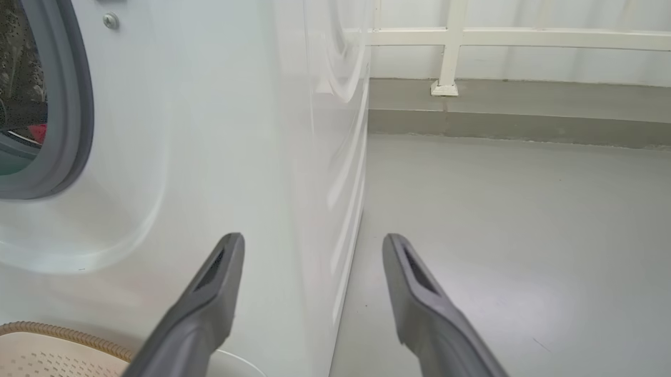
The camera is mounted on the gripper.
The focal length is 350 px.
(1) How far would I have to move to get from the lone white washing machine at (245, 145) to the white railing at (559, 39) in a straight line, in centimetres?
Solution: Around 95.9 centimetres, point to point.
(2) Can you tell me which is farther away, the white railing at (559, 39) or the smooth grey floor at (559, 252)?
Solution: The more distant is the white railing.
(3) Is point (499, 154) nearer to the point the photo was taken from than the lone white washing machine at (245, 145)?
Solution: no
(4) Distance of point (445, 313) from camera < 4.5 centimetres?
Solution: no
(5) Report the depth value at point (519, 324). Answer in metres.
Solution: Roughly 0.517 metres from the viewpoint.
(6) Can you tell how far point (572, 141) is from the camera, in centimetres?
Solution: Estimated at 95.4 centimetres.
